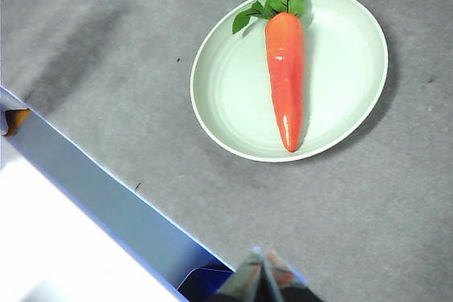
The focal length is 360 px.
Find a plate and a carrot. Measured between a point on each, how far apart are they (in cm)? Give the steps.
Plate: pixel (345, 74), depth ≈ 36.9 cm
Carrot: pixel (284, 34), depth ≈ 36.2 cm
Gap in the image plane ≈ 7.3 cm
Depth gap = 36.9 − 36.2 = 0.7 cm
Distance = √(gap in the image plane² + depth gap²) = √(7.3² + 0.7²) = 7.3 cm
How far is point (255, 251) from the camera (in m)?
0.332
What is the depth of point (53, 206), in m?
0.414
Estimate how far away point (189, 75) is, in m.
0.422
